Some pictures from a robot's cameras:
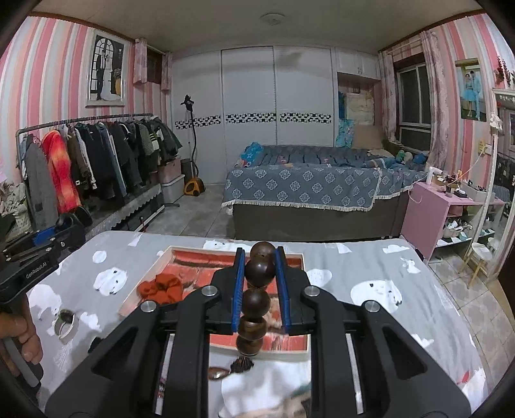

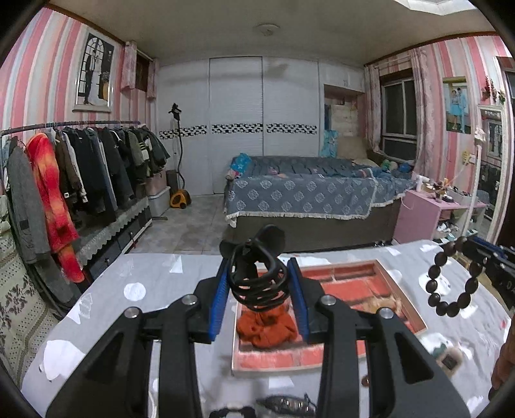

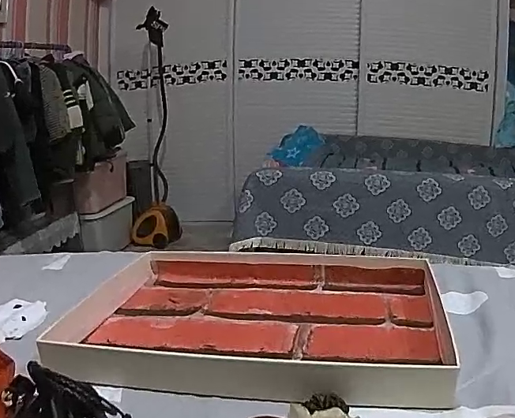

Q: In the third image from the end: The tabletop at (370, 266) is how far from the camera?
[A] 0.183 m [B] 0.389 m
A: B
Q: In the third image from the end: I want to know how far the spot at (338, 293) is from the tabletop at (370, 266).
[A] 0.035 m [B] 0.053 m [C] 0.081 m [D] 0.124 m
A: D
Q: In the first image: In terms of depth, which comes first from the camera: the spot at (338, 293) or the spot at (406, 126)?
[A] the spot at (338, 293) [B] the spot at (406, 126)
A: A
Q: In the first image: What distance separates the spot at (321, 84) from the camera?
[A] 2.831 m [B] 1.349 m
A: A
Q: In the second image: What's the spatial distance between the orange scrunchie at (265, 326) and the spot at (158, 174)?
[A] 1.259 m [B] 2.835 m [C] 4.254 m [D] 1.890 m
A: B
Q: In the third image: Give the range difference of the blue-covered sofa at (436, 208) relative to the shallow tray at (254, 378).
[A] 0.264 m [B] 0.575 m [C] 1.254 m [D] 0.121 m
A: C
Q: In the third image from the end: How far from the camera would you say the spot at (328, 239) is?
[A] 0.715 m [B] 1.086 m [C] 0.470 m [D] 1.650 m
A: D
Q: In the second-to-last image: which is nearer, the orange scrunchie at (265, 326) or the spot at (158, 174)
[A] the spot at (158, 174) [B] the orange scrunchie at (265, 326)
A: B
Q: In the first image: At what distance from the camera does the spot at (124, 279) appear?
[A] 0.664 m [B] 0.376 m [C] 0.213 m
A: B
